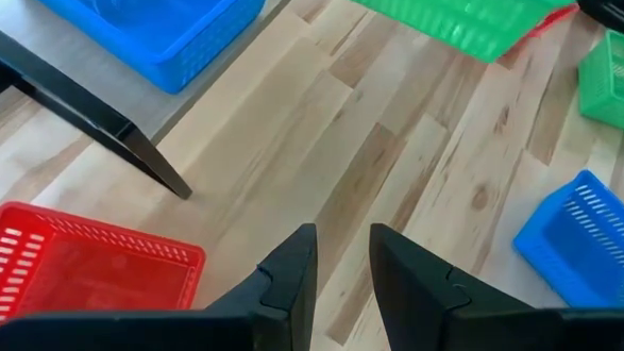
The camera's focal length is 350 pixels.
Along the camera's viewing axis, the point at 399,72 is 44 cm out.
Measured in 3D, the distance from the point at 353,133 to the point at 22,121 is 33 cm.
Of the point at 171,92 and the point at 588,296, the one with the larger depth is the point at 588,296.
